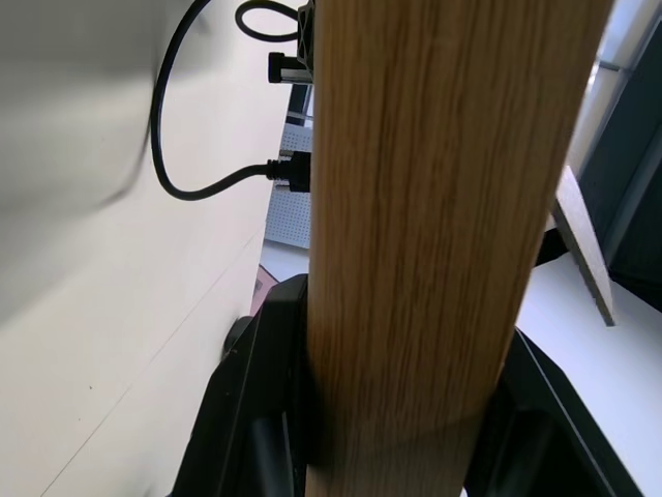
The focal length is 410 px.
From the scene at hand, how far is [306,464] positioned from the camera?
7.2cm

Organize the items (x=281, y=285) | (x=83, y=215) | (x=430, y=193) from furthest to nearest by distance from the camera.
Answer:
(x=83, y=215) → (x=281, y=285) → (x=430, y=193)

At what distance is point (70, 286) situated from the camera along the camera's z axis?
22.8cm

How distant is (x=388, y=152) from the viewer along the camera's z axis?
52 mm

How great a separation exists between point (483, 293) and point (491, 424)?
0.88 inches

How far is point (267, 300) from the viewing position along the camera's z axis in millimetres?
77

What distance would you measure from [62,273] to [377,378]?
0.217 m

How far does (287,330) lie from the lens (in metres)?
0.069

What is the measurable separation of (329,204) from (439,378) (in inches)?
1.21

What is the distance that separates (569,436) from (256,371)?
0.148 feet

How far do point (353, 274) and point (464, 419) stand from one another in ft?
0.100

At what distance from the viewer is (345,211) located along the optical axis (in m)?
0.054

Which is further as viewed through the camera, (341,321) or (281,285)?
(281,285)

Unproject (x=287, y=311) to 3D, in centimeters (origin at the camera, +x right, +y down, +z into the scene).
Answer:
(-0.7, 1.1, 7.3)

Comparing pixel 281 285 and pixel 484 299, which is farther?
pixel 281 285

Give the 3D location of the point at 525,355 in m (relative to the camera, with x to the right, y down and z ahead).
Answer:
(0.033, 0.018, 0.067)

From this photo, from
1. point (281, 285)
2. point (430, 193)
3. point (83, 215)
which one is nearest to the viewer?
point (430, 193)

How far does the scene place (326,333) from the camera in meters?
0.060

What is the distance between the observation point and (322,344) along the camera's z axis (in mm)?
62

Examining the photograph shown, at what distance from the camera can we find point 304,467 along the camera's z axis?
7.0 cm

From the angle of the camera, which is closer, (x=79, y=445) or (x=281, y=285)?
(x=281, y=285)

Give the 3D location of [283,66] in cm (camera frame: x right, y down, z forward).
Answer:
(-2.0, -8.8, 19.6)

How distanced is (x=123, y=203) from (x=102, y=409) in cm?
17.1
